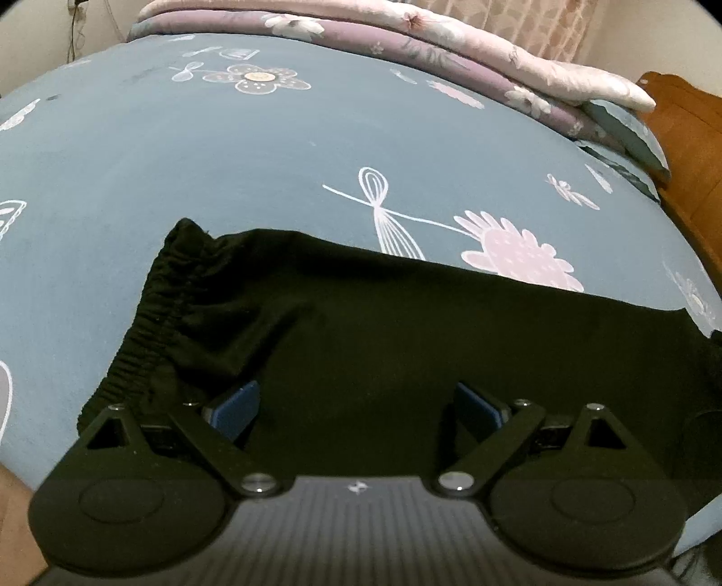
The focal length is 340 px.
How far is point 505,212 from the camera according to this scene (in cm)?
31.8

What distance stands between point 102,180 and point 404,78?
0.644 meters

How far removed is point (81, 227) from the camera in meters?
0.175

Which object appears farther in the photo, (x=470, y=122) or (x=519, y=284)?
(x=470, y=122)

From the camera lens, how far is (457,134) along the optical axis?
1.445 ft

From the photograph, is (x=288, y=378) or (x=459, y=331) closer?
(x=288, y=378)

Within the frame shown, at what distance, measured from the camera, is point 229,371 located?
131 mm

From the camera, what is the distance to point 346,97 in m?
0.427

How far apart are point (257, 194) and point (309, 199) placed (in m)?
0.039

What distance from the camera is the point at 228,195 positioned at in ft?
0.740

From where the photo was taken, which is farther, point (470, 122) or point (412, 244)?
point (470, 122)

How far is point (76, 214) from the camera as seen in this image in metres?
0.181

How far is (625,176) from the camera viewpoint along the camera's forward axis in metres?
0.792

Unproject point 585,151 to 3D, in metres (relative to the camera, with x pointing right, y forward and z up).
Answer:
(0.710, 0.797, 0.480)

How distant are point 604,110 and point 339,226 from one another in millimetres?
1057

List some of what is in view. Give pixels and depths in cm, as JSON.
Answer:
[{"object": "blue floral bedsheet", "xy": [180, 171], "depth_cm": 23.2}]

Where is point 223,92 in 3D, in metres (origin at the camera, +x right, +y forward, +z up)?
(-0.181, 0.360, 0.285)

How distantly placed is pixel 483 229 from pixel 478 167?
142mm
